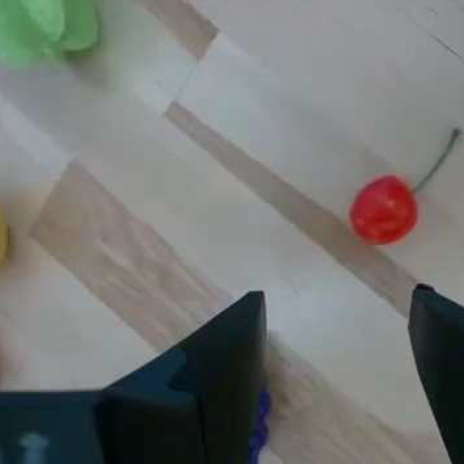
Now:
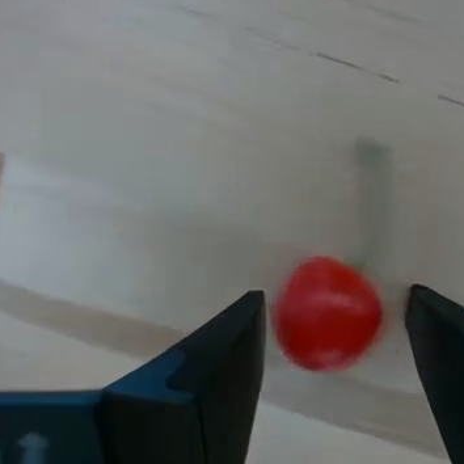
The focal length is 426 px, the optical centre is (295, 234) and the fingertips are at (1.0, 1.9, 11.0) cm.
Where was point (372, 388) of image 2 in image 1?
[393, 264]
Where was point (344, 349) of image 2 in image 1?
[385, 233]
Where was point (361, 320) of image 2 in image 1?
[401, 220]
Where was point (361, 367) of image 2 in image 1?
[390, 246]
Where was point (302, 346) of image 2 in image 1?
[362, 225]
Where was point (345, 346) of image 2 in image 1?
[386, 232]
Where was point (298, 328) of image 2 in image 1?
[363, 213]
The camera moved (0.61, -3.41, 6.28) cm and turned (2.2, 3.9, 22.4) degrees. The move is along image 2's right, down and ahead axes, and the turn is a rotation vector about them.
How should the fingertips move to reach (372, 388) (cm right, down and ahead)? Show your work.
Same point in image 1: (393, 264)
Lens distortion: small
Without the rotation = (393, 264) rotated by (-2.2, -3.9, -22.4) degrees = (371, 246)
Shift in y = 246 - 388 = -142 px
Pixels from centre = 246 - 234 = 12 px
Depth = (focal length * move down - pixels from centre * move ahead) / shift = (426 * (-3.41) - 12 * 6.28) / (-142) = (-1452.66 - 75.36) / (-142) = -1528.02 / (-142) = 10.8 cm
Right of the camera = (x - centre x) * depth / focal length = (372 - 295) * 10.8 / 426 = 2.0 cm
Down from the camera = (y - centre y) * depth / focal length = (388 - 234) * 10.8 / 426 = 3.9 cm
From the fingertips = (right, down, depth) - fingertips = (2.0, 3.9, 10.8) - (1.0, 1.9, 11.0) = (1.0, 2.0, -0.2) cm
Between the fingers? no
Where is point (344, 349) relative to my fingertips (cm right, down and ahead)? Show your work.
Same point in image 1: (385, 233)
Lens distortion: small
Without the rotation = (385, 233) rotated by (-2.2, -3.9, -22.4) degrees = (352, 221)
Shift in y = 221 - 349 = -128 px
Pixels from centre = 221 - 234 = -13 px
Depth = (focal length * move down - pixels from centre * move ahead) / shift = (426 * (-3.41) - (-13) * 6.28) / (-128) = (-1452.66 - (-81.64)) / (-128) = -1371.02 / (-128) = 10.7 cm
Right of the camera = (x - centre x) * depth / focal length = (344 - 295) * 10.7 / 426 = 1.2 cm
Down from the camera = (y - centre y) * depth / focal length = (349 - 234) * 10.7 / 426 = 2.9 cm
From the fingertips = (right, down, depth) - fingertips = (1.2, 2.9, 10.7) - (1.0, 1.9, 11.0) = (0.2, 1.0, -0.3) cm
Between the fingers? yes
